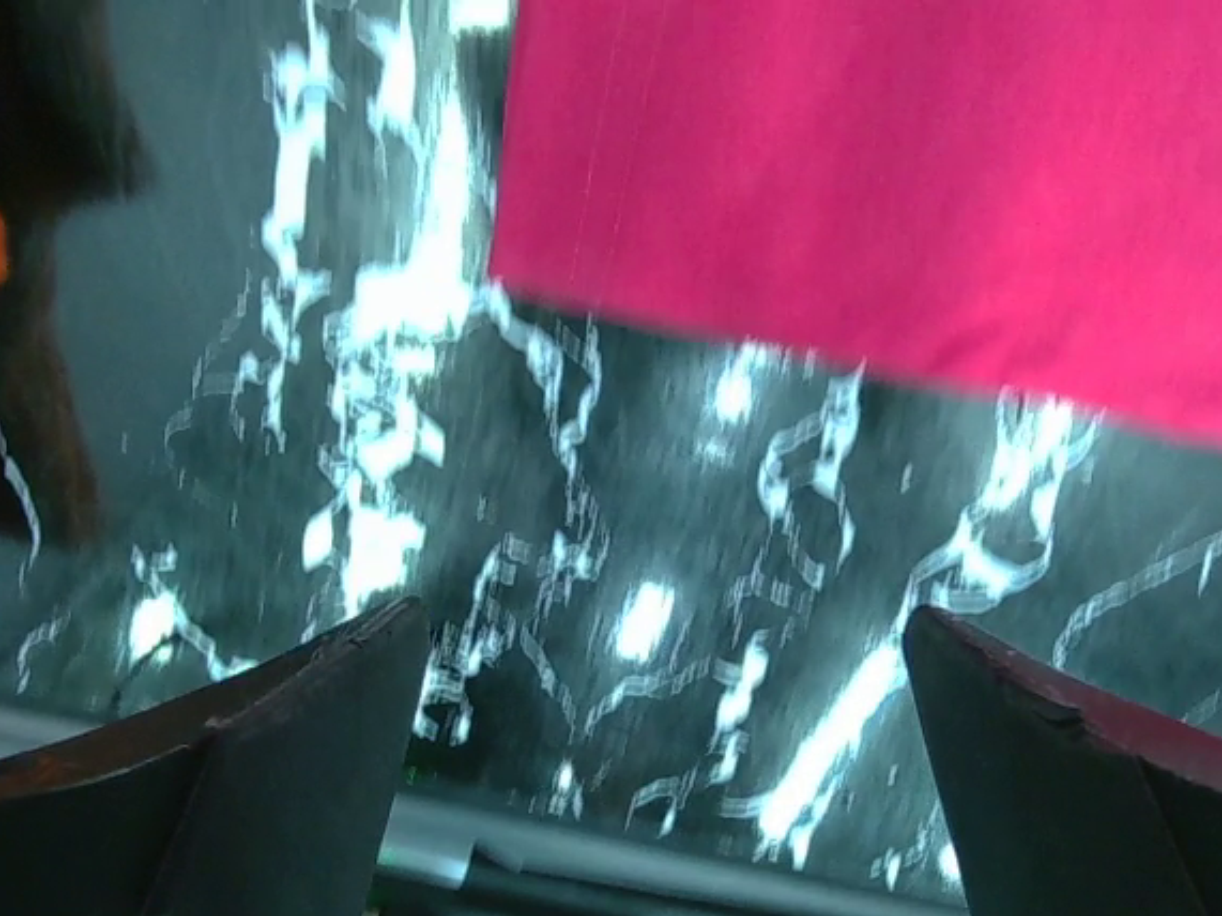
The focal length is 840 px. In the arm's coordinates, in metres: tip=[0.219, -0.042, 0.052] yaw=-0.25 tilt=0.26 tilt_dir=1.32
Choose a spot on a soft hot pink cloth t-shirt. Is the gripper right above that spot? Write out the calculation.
Soft hot pink cloth t-shirt: at (1090, 202)
Where the gripper would land: (669, 486)
Gap right in the image ~ 0.075 m
Gap up in the image ~ 0.065 m
Image right, in the arm's axes = (cos(yaw), sin(yaw)) = (cos(-0.25), sin(-0.25)) = (0.969, -0.247)
Image up, in the arm's axes = (-sin(yaw), cos(yaw)) = (0.247, 0.969)
Move = gap right * image right + gap up * image up = 0.075 * (0.969, -0.247) + 0.065 * (0.247, 0.969) = (0.089, 0.044) m
Target = tip + move = (0.219, -0.042) + (0.089, 0.044) = (0.308, 0.002) m
Length of the move = sqrt(0.089**2 + 0.044**2) = 0.099 m
Lined up (within 0.02 m)? 0.099 >= 0.02, so no
